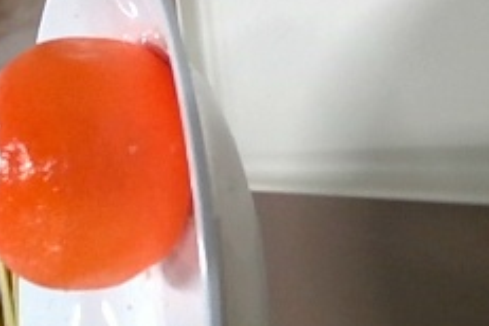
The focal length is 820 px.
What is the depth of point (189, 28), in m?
0.472
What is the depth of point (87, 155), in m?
0.200
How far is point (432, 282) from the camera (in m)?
0.333
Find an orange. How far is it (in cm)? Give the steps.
Position in the image: (81, 161)
Endpoints: (83, 39), (83, 286)
Apparent size = 286 - 39 = 247 px
True size ≈ 6.5 cm
Distance from the camera = focal length * true size / apparent size = 820 * 6.5 / 247 = 21.6 cm
